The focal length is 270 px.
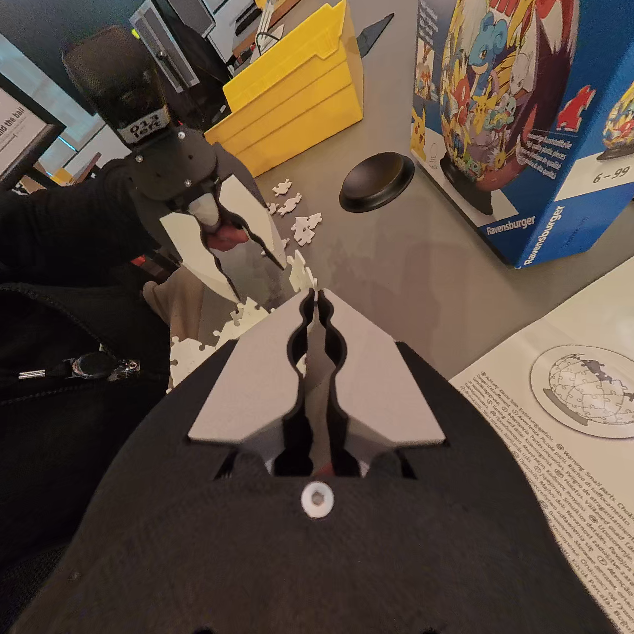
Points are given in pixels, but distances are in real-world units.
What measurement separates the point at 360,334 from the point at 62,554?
27.0cm

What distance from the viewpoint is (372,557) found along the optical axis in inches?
1.69

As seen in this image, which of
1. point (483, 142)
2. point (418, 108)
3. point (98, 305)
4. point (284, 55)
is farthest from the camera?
point (284, 55)

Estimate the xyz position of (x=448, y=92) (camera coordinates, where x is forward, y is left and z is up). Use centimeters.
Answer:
(19.9, -9.8, 16.7)

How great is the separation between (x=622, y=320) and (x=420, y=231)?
0.15 metres

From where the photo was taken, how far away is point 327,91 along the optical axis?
0.37 meters

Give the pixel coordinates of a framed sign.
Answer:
(17,133)

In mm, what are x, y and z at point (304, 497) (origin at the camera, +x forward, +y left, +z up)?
(50, 2, -34)

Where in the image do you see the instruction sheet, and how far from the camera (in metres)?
(566, 463), 0.133 metres

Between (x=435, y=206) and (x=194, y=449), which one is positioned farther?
(x=435, y=206)

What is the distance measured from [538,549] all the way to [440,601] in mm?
23

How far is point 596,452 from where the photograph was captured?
130mm

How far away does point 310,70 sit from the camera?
0.35 m

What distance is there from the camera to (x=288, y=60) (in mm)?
497

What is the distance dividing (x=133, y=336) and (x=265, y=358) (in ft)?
1.06

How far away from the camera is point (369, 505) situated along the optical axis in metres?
0.05

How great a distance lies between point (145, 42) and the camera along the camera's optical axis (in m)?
1.33

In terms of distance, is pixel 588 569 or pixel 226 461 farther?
pixel 588 569

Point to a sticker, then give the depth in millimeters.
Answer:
[146,129], 210 millimeters

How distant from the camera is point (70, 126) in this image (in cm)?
395.5

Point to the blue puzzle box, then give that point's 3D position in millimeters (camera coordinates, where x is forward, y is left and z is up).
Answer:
(535,137), at (137, -113, 93)
